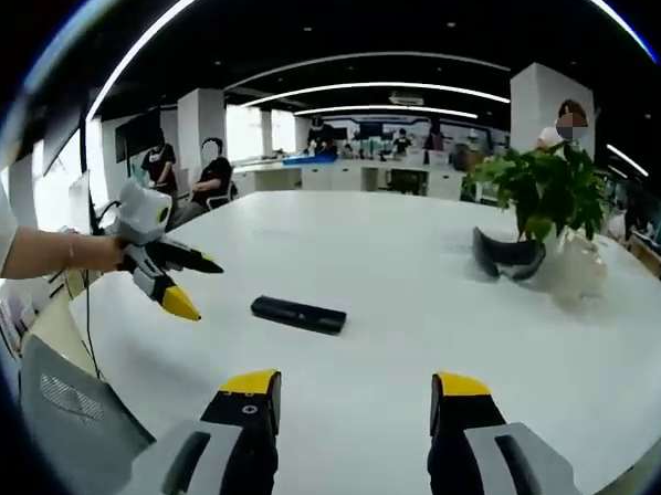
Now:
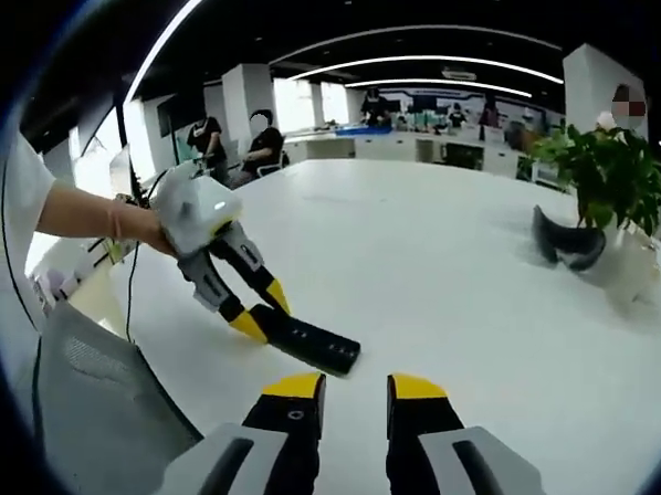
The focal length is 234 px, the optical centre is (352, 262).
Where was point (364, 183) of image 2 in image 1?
[311, 215]
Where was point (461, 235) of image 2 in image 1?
[404, 260]
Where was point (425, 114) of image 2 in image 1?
[370, 141]
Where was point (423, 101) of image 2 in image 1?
[370, 127]
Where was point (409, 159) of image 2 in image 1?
[354, 188]
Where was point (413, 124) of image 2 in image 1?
[359, 151]
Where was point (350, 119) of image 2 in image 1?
[297, 148]
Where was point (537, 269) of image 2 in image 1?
[479, 283]
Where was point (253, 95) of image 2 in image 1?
[206, 122]
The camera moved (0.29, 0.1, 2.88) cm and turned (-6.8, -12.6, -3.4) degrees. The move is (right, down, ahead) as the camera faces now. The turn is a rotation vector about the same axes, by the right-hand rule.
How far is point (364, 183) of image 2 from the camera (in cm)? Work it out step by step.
In image 1: (311, 215)
Lens distortion: small
Without the rotation = (311, 215) rotated by (6.8, 12.6, 3.4) degrees = (366, 185)
Shift in x = 366 - 364 = 2 px, too small to triangulate
Depth: about 73.5 cm
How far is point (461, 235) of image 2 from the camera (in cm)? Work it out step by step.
In image 1: (404, 260)
Lens distortion: too large to triangulate
Depth: about 42.1 cm
